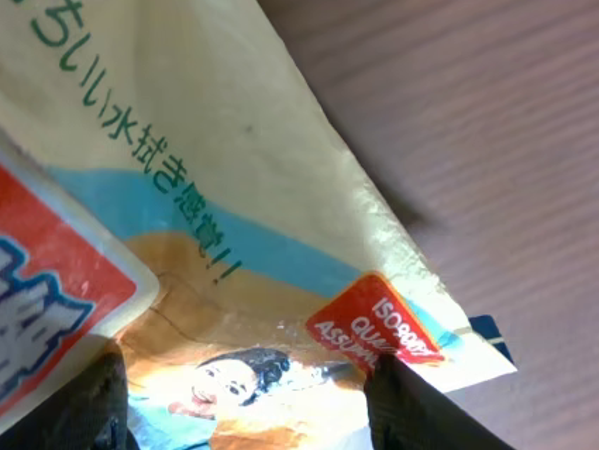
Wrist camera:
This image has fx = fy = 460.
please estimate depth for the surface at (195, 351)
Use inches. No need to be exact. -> 4
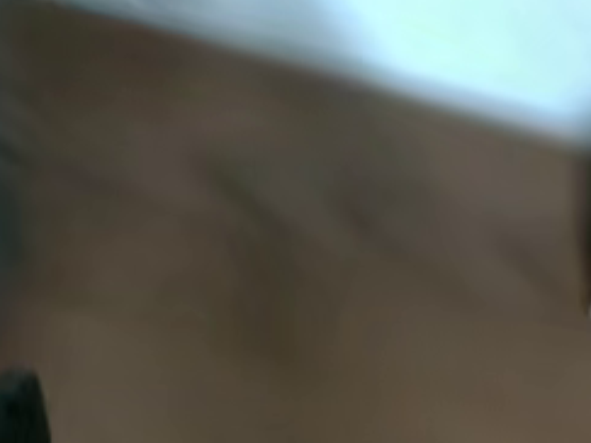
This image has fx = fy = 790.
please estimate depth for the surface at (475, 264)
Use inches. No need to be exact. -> 19
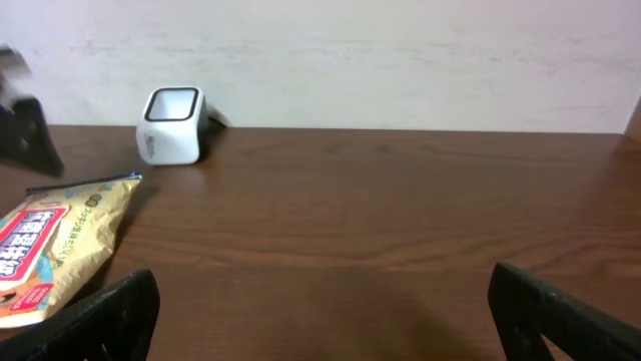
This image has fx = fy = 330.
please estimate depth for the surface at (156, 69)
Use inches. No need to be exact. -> 22
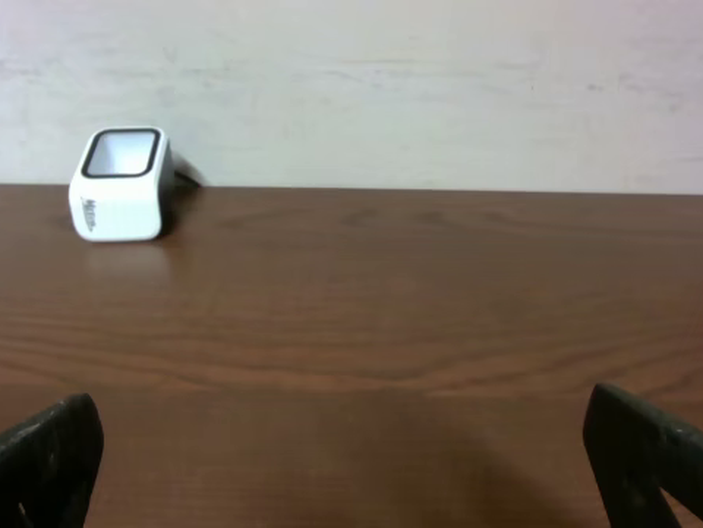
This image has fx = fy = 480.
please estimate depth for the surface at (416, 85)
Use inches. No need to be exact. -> 21
